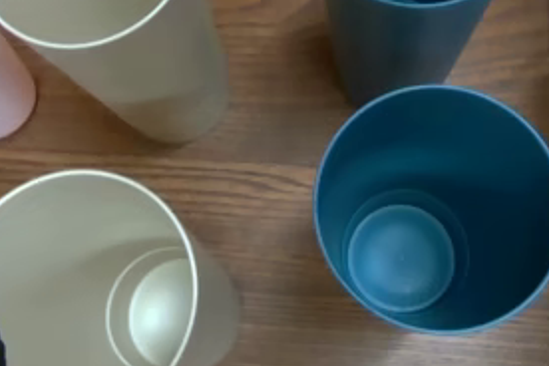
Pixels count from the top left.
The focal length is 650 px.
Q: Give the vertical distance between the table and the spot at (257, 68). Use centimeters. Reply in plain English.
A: It's 0 cm up.
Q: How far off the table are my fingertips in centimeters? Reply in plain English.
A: The tips are 29 cm up.
